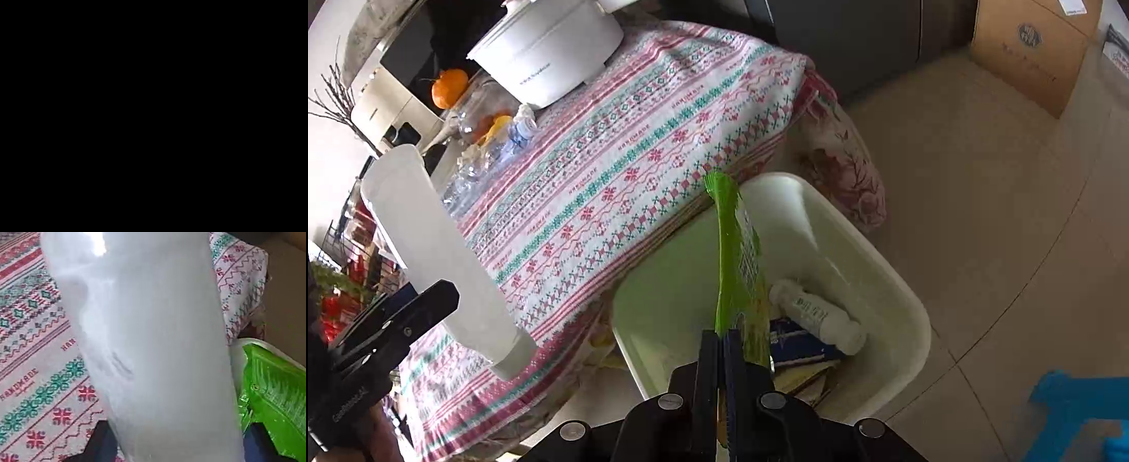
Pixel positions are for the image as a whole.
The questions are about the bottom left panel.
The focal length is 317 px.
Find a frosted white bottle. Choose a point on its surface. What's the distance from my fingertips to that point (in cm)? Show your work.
Where the fingertips would meet: pixel (179, 433), depth ≈ 13.1 cm
Frosted white bottle: pixel (141, 345), depth ≈ 9.1 cm
Ahead = object depth - fingertip depth = 9.1 - 13.1 = -4.0 cm
Right of the fingertips ≈ -1.1 cm
Down from the fingertips ≈ -3.6 cm
Total distance = sqrt(ahead^2 + right^2 + down^2) = sqrt((-4.0)^2 + (-1.1)^2 + (-3.6)^2) = 5.5 cm
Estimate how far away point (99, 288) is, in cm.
8.3
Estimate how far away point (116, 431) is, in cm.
11.1
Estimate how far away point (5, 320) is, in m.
0.272
